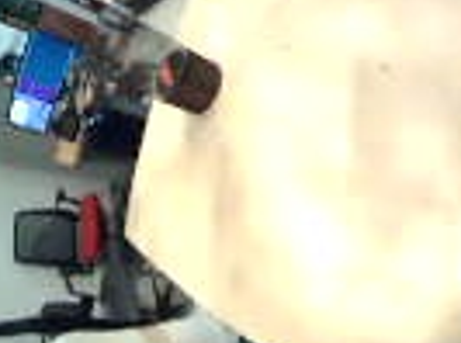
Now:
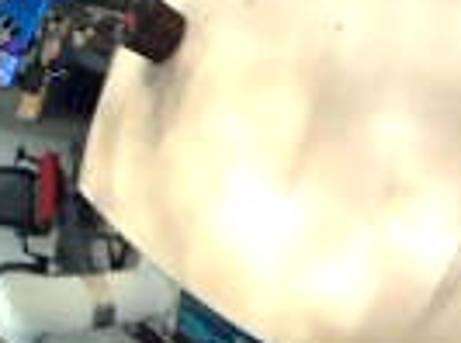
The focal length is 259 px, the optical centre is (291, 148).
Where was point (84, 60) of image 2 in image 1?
[120, 106]
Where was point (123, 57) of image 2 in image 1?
[161, 111]
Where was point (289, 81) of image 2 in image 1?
[330, 123]
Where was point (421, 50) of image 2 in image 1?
[456, 80]
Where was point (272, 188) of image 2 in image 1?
[324, 229]
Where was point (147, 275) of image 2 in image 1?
[203, 323]
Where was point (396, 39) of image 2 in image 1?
[431, 72]
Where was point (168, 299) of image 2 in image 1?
out of view
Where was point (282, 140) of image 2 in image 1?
[330, 181]
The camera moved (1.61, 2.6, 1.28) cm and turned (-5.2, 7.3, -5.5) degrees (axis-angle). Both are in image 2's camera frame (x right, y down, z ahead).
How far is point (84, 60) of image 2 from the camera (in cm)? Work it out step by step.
Same point in image 1: (120, 106)
Lens distortion: too large to triangulate
Depth by eye: about 103.7 cm
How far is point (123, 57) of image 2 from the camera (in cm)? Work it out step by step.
Same point in image 1: (161, 111)
Lens distortion: too large to triangulate
Depth by eye: about 58.7 cm
